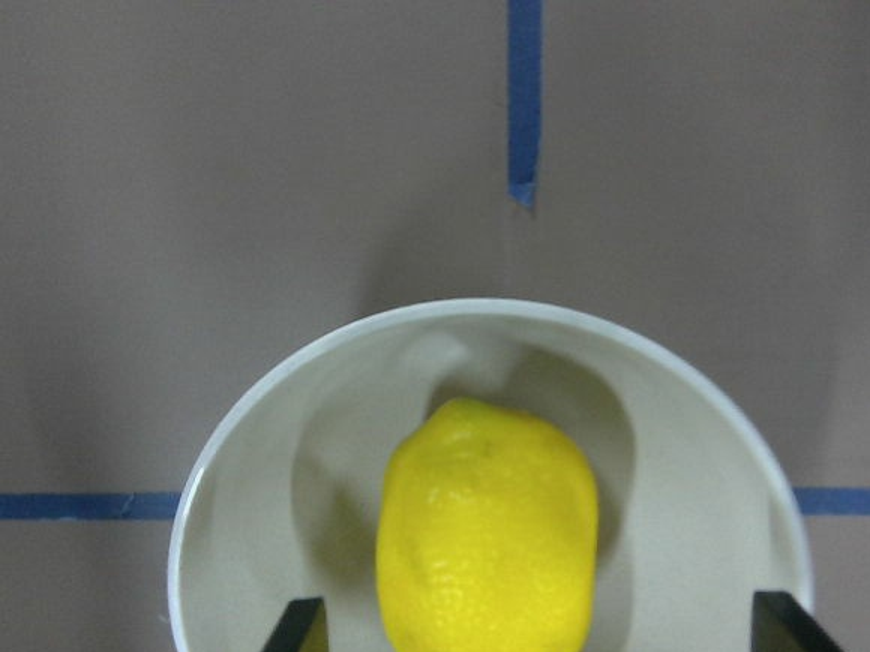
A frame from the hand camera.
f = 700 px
How far is the lemon at [488, 510] displaced sideways from the gripper fingers?

Left: 1.1 cm.

Does the TCP fall short of the bowl at [275, 525] after 3 cm along its heading? Return a boolean.

True

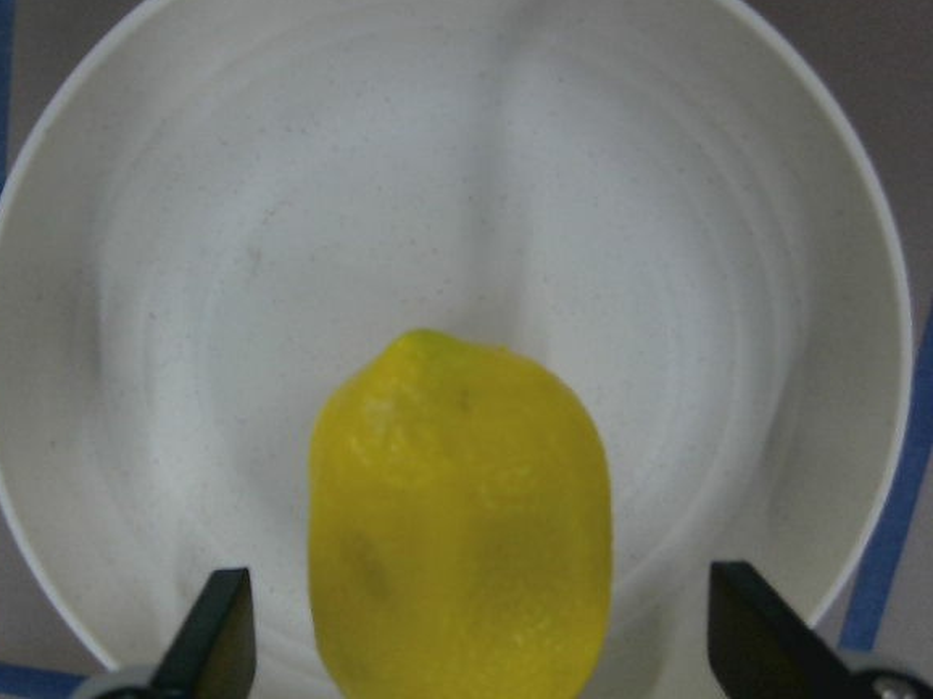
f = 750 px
How far is the lemon at [461, 490] displaced sideways from the gripper fingers?

Left: 0.5 cm.

Does the TCP fall short of the bowl at [526, 139] after 5 cm along its heading? Return a boolean.

False

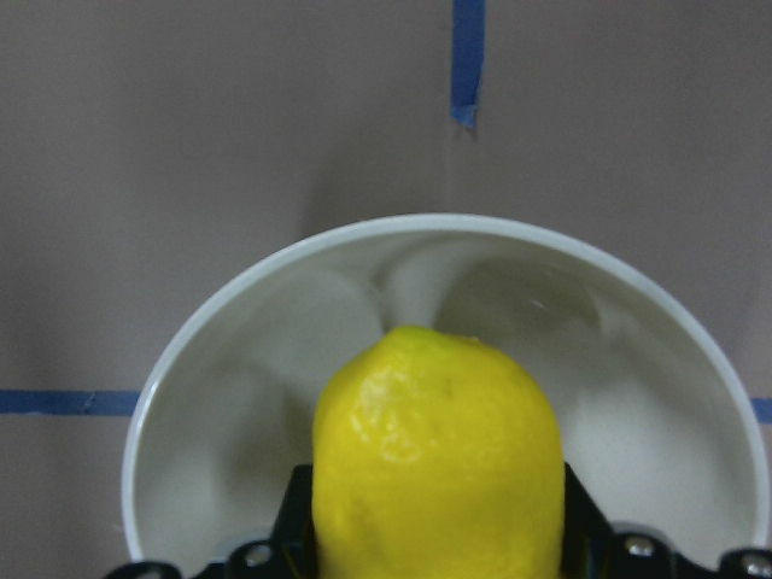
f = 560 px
How far is the bowl at [660, 428] displaced sideways from the gripper fingers?

Right: 7.4 cm.

Does the TCP fall short of the bowl at [660, 428] after 0.9 cm along its heading? Return a boolean.

True

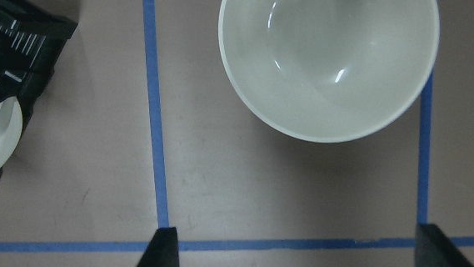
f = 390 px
How far is the bowl at [329, 17] displaced sideways from the gripper fingers?

Right: 4.2 cm.

Does the TCP fall short of the bowl at [329, 17] after 40 cm along its heading? Return a boolean.

False

